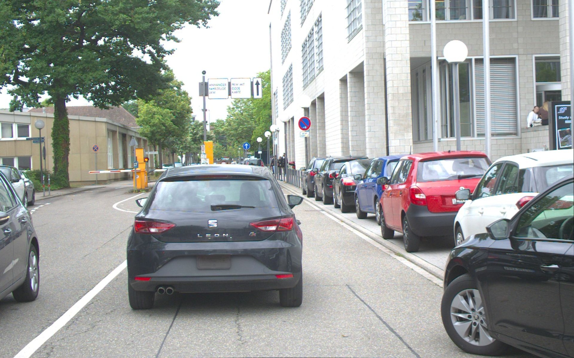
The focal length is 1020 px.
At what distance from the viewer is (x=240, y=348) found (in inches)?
317

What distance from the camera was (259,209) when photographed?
30.7 feet

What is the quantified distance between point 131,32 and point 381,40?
33.2m

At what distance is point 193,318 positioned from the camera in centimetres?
958

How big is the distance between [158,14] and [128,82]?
499 inches

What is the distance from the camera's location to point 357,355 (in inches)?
307

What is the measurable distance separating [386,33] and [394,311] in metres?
27.6

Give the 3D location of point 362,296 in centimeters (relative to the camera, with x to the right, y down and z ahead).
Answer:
(83, 130, 1097)

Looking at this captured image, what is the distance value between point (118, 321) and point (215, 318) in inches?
35.9

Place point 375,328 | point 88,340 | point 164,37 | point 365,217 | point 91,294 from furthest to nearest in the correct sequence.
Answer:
point 164,37 → point 365,217 → point 91,294 → point 375,328 → point 88,340

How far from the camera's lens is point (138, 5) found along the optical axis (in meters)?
56.3

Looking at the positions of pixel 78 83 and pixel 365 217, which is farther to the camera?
pixel 78 83

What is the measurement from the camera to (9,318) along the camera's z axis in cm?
939

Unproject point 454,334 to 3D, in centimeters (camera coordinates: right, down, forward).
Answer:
(131, 122, 789)

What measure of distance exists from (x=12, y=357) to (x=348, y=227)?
547 inches

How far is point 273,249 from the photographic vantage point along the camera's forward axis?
366 inches

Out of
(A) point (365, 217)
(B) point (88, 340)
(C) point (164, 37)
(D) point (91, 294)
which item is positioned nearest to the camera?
(B) point (88, 340)

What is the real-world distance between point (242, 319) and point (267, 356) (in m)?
1.78

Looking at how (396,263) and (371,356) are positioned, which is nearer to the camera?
(371,356)

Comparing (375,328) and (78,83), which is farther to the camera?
(78,83)

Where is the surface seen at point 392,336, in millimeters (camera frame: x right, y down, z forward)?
(887, 1337, 8508)

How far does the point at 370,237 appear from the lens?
1885 cm

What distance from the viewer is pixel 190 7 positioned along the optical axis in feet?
205
